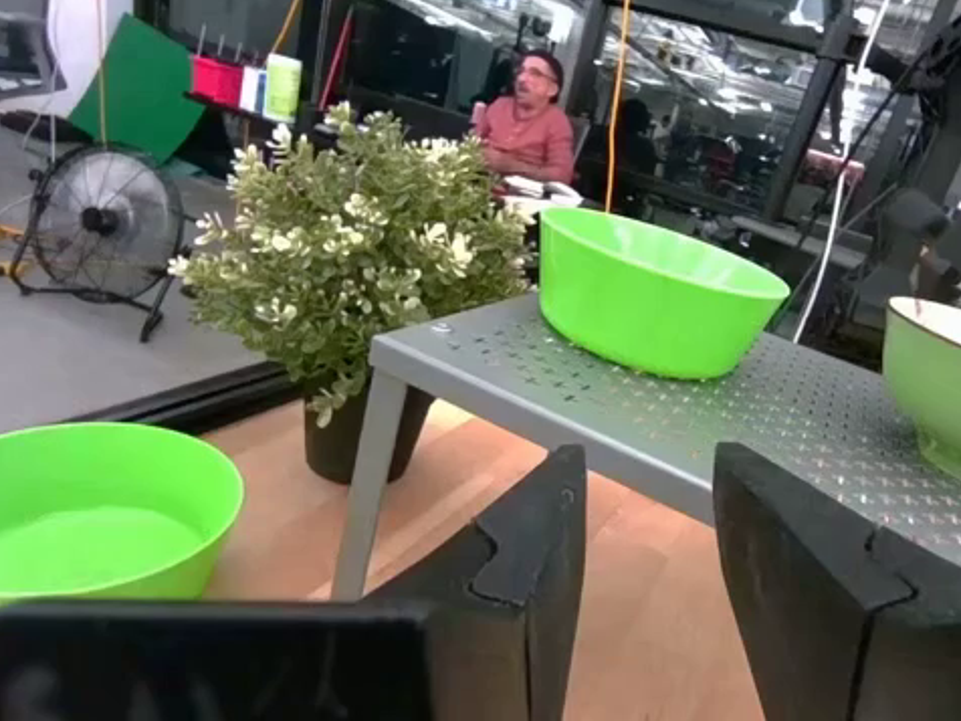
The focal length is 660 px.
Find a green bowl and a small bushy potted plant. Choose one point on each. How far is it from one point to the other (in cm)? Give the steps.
Green bowl: at (651, 297), depth: about 26.0 cm
Small bushy potted plant: at (368, 245), depth: about 31.4 cm
Offset across the image: about 13.4 cm
Depth offset = 31.4 - 26.0 = 5.4 cm
Distance = sqrt(offset across the image^2 + depth offset^2) = sqrt(13.4^2 + 5.4^2) = 14.4 cm
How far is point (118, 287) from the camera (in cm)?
232.0
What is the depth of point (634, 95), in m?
2.915
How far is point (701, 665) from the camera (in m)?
0.345
